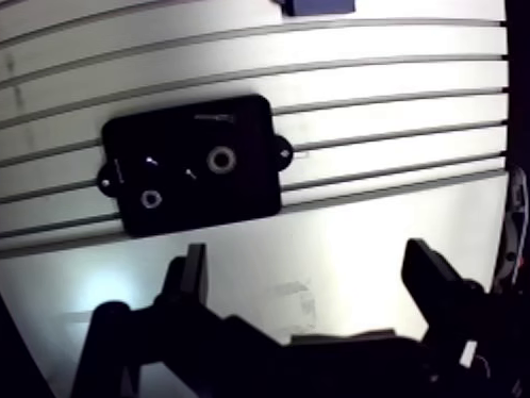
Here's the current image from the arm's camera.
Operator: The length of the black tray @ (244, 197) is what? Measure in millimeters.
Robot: About 243 mm
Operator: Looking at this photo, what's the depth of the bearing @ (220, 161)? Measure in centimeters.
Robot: About 48.7 cm
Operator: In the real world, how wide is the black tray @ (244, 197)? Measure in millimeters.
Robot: About 153 mm
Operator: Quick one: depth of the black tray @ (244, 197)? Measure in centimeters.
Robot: About 50.5 cm
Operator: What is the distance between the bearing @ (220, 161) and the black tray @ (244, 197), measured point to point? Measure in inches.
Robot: About 2.1 in
